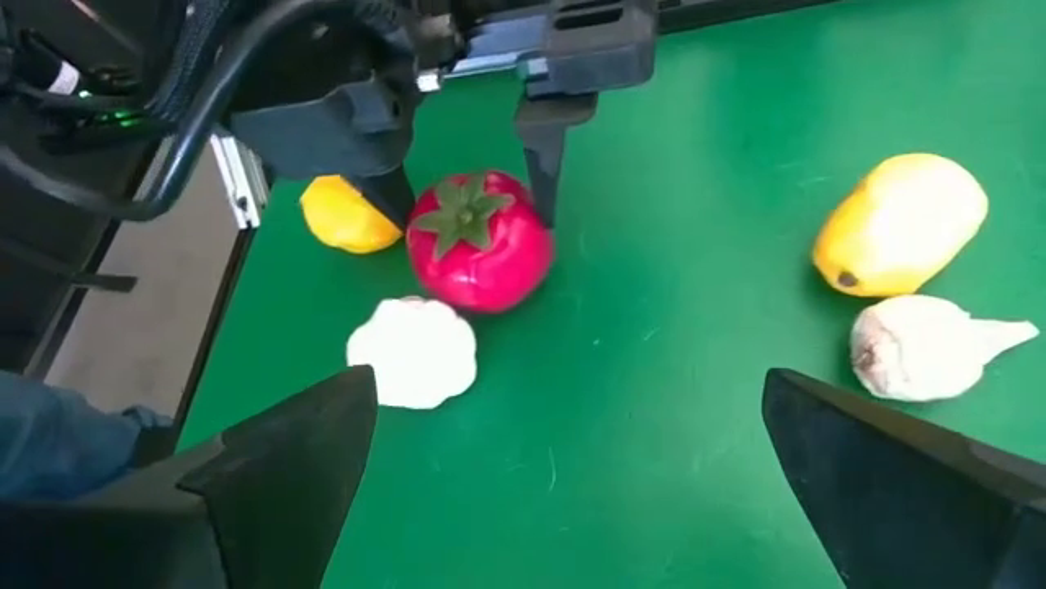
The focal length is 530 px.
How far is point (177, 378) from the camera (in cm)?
149.2
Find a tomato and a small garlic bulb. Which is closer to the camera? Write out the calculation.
Tomato: at (481, 247), depth ~ 23.2 cm
Small garlic bulb: at (924, 349), depth ~ 18.6 cm
Compare the depths: 18.6 < 23.2
Closer to the camera: small garlic bulb
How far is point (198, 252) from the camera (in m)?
1.71
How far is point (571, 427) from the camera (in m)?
0.24
